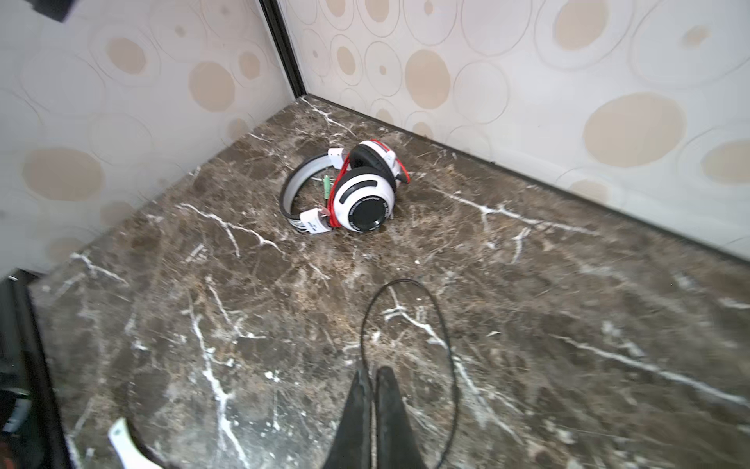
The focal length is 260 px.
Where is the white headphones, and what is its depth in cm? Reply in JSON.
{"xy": [358, 209], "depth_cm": 39.2}
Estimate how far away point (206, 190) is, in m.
0.578
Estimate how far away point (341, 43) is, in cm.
60.0
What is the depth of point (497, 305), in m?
0.355
